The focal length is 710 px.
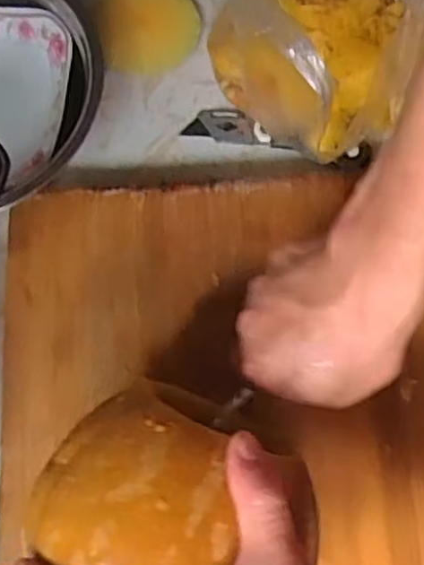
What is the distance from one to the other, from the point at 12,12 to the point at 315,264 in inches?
13.15

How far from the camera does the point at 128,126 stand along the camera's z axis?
55.3 cm

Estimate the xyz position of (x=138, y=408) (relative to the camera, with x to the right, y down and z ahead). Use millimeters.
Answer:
(-36, 61, 363)

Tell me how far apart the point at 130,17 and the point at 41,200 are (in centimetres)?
18.2

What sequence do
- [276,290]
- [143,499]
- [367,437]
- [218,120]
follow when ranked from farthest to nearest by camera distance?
1. [218,120]
2. [367,437]
3. [276,290]
4. [143,499]

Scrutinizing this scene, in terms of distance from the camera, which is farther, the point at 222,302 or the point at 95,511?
the point at 222,302

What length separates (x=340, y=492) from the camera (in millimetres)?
466

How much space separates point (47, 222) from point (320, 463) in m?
0.25

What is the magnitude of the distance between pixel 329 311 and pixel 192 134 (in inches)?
9.54

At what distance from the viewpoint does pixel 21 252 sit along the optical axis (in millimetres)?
505

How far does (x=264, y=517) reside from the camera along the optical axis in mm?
318

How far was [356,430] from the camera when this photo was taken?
469mm

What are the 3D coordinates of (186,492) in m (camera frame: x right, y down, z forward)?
(-0.011, 0.092, 0.329)

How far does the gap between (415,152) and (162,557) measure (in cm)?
20.2

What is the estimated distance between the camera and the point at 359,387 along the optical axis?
373 millimetres

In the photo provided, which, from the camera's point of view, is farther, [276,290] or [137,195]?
[137,195]

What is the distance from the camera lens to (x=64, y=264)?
1.640ft

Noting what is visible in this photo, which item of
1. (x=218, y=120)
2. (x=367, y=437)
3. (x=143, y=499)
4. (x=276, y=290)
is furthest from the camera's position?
(x=218, y=120)

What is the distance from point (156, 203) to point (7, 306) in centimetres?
12.5

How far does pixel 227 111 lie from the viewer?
545 millimetres

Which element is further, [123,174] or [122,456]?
[123,174]

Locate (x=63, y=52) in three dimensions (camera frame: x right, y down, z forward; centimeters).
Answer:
(-11.2, -17.3, 52.1)

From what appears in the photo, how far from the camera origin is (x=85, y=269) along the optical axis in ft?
1.63
